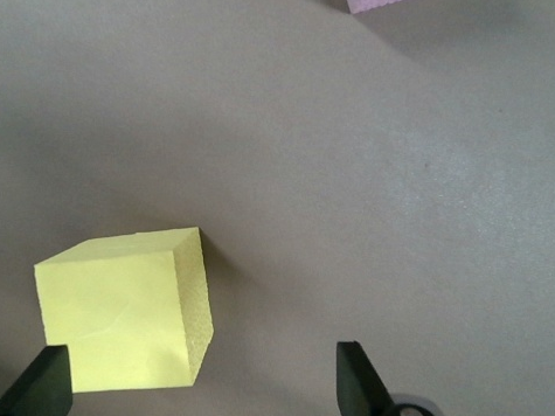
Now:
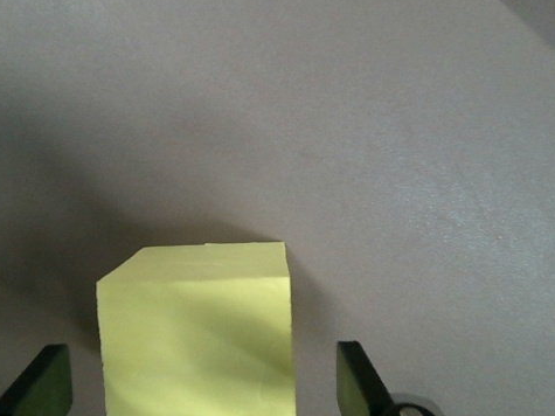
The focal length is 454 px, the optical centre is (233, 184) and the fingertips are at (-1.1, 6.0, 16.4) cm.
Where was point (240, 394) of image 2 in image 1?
[146, 343]
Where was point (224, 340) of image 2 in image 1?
[131, 302]
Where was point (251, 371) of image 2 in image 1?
[153, 324]
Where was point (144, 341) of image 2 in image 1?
[72, 307]
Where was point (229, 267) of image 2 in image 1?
[138, 247]
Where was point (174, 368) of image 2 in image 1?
[96, 326]
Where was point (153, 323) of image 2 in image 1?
[78, 292]
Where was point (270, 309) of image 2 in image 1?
[161, 276]
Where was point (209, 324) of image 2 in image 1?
[118, 291]
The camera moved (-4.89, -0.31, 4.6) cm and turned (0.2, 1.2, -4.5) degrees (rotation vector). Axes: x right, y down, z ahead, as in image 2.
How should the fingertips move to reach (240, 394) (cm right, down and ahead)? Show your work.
Same point in image 1: (146, 343)
Lens distortion: small
With the camera's turn undone = (146, 343) rotated by (-0.2, -1.2, 4.5) degrees = (124, 338)
Shift in x = 124 - 240 = -116 px
Pixels from centre = 124 - 233 = -109 px
Depth = (focal length · move right - pixels from centre · move ahead) / shift = (454 · (-4.89) - (-109) · 4.6) / (-116) = (-2220.06 - (-501.4)) / (-116) = -1718.66 / (-116) = 14.8 cm
Right of the camera = (x - centre x) · depth / focal length = (240 - 233) · 14.8 / 454 = 0.2 cm
Down from the camera = (y - centre y) · depth / focal length = (394 - 184) · 14.8 / 454 = 6.8 cm
From the fingertips = (right, down, depth) - fingertips = (0.2, 6.8, 14.8) - (-1.1, 6.0, 16.4) = (1.3, 0.8, -1.6) cm
Is that point where the fingertips would close? yes
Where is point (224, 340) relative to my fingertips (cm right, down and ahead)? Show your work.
Same point in image 1: (131, 302)
Lens distortion: small
With the camera's turn undone = (131, 302) rotated by (-0.2, -1.2, 4.5) degrees = (112, 296)
Shift in x = 112 - 224 = -112 px
Pixels from centre = 112 - 233 = -121 px
Depth = (focal length · move right - pixels from centre · move ahead) / shift = (454 · (-4.89) - (-121) · 4.6) / (-112) = (-2220.06 - (-556.6)) / (-112) = -1663.46 / (-112) = 14.9 cm
Right of the camera = (x - centre x) · depth / focal length = (224 - 233) · 14.9 / 454 = -0.3 cm
Down from the camera = (y - centre y) · depth / focal length = (340 - 184) · 14.9 / 454 = 5.1 cm
From the fingertips = (right, down, depth) - fingertips = (-0.3, 5.1, 14.9) - (-1.1, 6.0, 16.4) = (0.8, -0.9, -1.5) cm
Is that point where the fingertips would close? maybe
